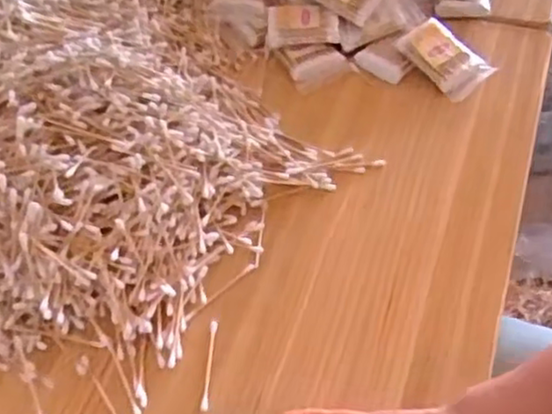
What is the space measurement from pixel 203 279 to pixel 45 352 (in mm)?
135

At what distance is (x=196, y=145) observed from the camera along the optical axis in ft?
2.042

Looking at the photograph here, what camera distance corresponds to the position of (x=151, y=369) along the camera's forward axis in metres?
0.539

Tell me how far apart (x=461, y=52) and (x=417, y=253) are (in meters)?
0.249

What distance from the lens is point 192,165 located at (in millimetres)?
616

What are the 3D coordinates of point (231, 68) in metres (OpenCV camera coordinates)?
(-0.047, -0.155, 0.772)

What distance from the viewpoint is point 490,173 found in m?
0.654

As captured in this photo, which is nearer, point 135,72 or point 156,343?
point 156,343

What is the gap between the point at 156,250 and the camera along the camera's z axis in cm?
58.3

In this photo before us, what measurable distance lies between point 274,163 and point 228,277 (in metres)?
0.128

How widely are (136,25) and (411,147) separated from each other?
1.006 ft

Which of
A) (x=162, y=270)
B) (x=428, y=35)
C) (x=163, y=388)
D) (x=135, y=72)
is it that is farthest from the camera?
(x=428, y=35)

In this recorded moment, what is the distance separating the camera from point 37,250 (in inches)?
21.78

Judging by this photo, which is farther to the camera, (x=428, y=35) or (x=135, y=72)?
(x=428, y=35)

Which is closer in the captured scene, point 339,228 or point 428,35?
point 339,228

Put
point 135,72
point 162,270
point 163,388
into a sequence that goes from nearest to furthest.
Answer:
1. point 163,388
2. point 162,270
3. point 135,72

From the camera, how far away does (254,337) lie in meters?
0.548

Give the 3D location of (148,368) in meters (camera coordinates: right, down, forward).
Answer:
(-0.098, 0.129, 0.540)

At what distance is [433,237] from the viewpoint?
61.4cm

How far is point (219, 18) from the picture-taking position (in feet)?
2.626

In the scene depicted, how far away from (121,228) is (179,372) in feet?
0.417

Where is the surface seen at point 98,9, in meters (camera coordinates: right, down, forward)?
(-0.178, -0.202, 0.727)

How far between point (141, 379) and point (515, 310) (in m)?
0.686
